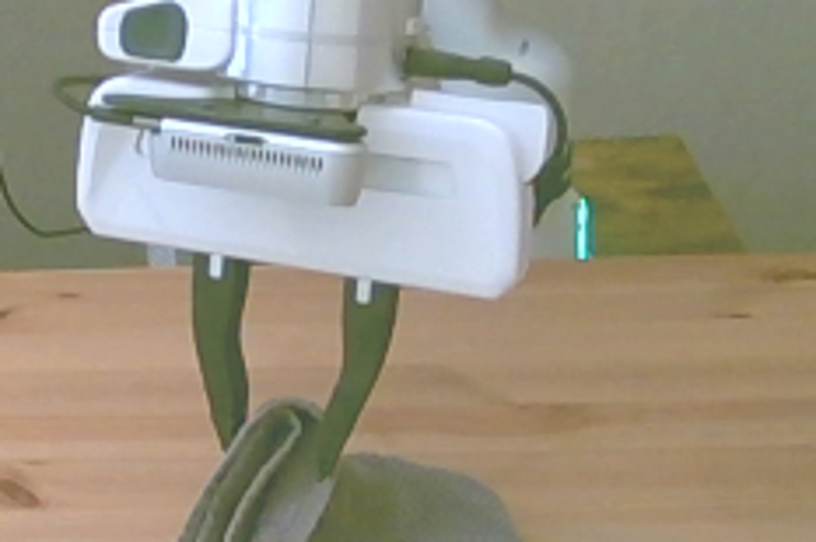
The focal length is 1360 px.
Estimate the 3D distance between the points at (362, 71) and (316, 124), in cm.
2.9
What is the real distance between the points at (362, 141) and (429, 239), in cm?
4.9
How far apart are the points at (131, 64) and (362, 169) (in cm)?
10.8
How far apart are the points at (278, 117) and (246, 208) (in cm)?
4.8
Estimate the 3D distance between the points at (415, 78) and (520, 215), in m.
0.071
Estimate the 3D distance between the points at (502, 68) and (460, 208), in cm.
5.8
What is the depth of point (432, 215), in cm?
55.6
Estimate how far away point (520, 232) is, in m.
0.566
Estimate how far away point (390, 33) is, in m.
0.541
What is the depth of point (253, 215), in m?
0.582
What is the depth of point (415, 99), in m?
0.547
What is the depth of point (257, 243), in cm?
58.6
